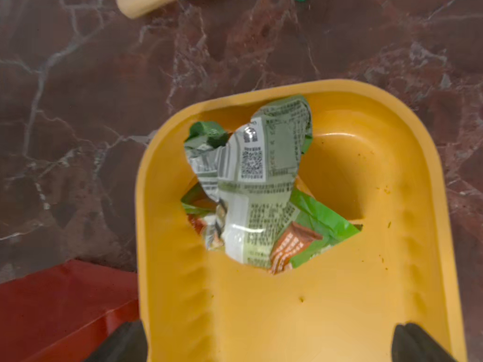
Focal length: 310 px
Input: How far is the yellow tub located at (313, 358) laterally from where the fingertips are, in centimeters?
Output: right 3.0
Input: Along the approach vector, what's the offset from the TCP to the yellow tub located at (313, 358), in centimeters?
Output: 6.8
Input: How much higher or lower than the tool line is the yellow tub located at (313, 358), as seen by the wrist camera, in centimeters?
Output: down 11.7
